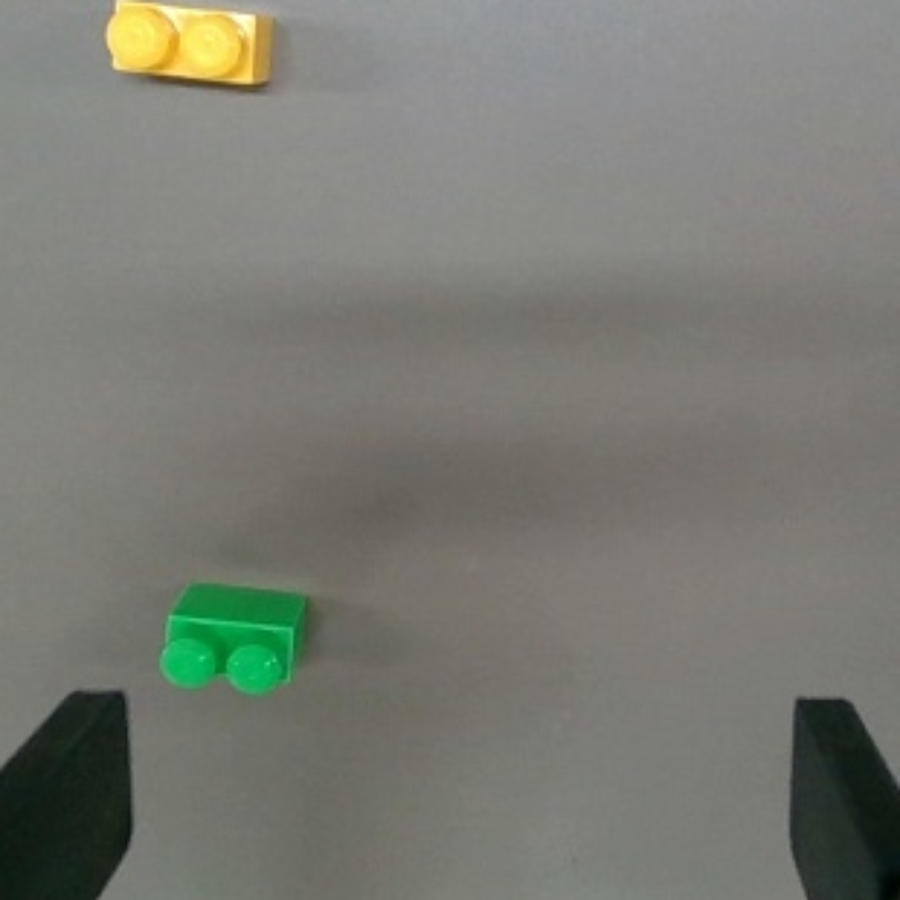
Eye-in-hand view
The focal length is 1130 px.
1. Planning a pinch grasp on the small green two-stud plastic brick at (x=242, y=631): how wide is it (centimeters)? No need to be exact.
7 cm
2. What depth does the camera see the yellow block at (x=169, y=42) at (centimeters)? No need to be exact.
49 cm
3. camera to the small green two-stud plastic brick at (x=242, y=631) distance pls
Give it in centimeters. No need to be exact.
55 cm
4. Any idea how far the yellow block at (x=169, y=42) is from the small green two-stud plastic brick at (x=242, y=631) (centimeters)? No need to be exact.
28 cm
